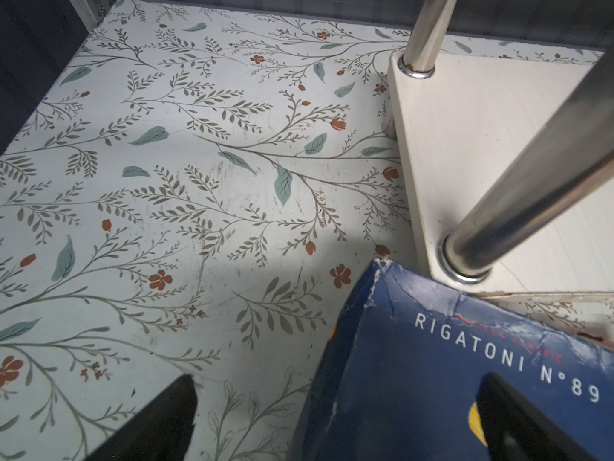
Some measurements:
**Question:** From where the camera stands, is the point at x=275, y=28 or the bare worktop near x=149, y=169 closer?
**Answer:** bare worktop near x=149, y=169

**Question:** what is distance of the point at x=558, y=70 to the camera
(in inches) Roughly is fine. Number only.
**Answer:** 9

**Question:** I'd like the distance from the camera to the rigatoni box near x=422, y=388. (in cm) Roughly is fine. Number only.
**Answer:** 12

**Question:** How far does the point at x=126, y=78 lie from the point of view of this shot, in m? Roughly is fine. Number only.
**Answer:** 0.31

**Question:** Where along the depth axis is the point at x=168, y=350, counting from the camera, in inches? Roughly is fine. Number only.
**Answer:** 8

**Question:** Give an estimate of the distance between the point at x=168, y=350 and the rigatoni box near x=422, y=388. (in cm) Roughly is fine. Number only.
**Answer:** 16

